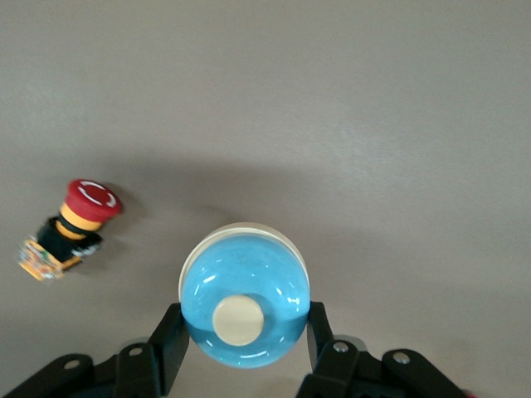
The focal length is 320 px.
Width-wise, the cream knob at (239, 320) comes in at 2 centimetres.
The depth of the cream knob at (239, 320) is 12 centimetres.
